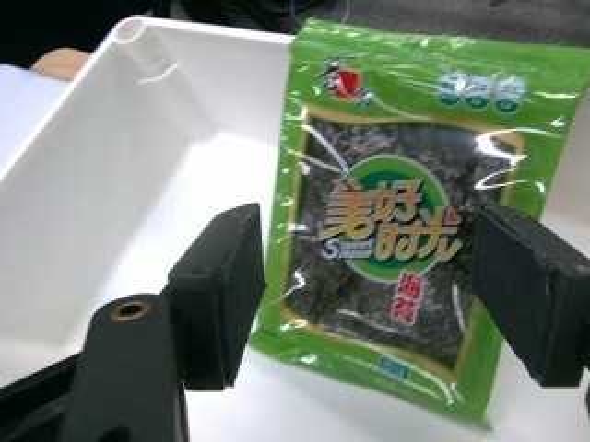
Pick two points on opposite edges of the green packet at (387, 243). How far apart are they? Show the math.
Physical size ≈ 15.1 cm
Opposite edges: (344, 378), (453, 38)
Size in pixels = √((453 - 344)² + (378 - 38)²) = 357 px
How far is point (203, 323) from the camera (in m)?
0.071
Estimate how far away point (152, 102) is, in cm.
23.0
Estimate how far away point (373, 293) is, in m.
0.166
